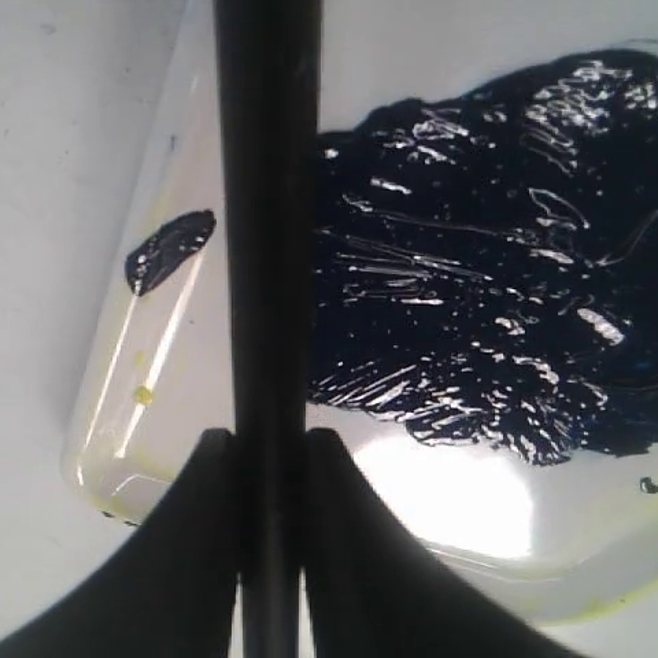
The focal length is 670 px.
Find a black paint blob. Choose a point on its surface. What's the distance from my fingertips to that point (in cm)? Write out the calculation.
Where the fingertips would meet: pixel (269, 477), depth ≈ 12.0 cm
Black paint blob: pixel (184, 236), depth ≈ 14.7 cm
Ahead = object depth - fingertip depth = 14.7 - 12.0 = 2.7 cm
Right of the fingertips ≈ -1.8 cm
Down from the fingertips ≈ -4.5 cm
Total distance = √(ahead² + right² + down²) = √(2.7² + (-1.8)² + (-4.5)²) = 5.5 cm
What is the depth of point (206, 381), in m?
0.188
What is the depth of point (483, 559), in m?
0.238
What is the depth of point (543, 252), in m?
0.143
